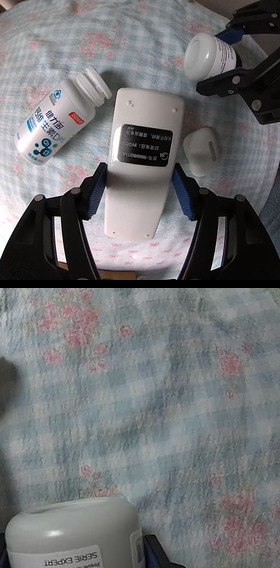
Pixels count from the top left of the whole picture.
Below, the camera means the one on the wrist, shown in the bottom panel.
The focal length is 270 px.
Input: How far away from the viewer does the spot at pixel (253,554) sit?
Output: approx. 5.2 in
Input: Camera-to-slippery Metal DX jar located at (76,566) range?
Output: approx. 3.0 in
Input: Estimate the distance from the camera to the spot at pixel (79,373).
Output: approx. 5.6 in
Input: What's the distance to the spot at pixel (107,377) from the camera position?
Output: approx. 5.6 in
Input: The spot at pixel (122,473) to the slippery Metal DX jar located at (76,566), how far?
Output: approx. 2.6 in
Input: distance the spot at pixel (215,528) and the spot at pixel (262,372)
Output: approx. 3.7 in
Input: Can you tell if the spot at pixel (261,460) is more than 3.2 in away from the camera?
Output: yes
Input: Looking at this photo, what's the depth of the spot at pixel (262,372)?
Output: approx. 5.7 in
